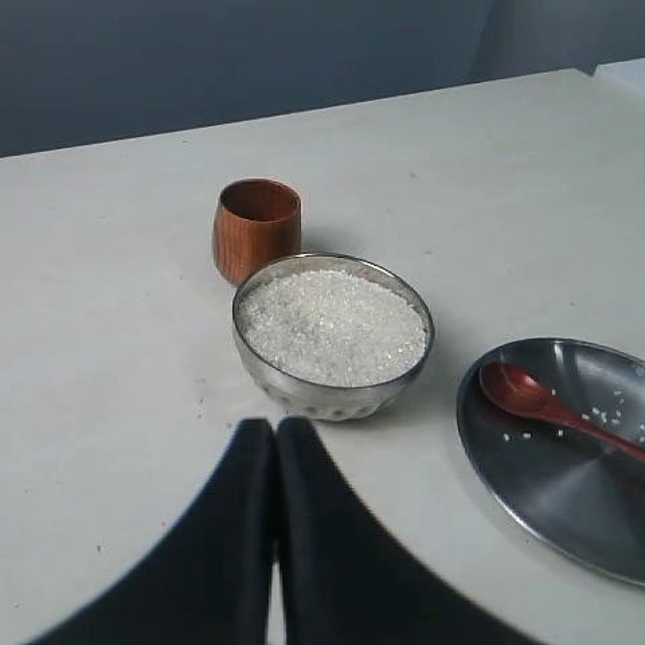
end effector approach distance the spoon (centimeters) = 33
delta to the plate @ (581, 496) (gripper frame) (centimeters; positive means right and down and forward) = 20, 21, 26
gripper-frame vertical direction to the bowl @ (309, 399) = down
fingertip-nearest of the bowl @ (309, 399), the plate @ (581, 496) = bowl
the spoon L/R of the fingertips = right
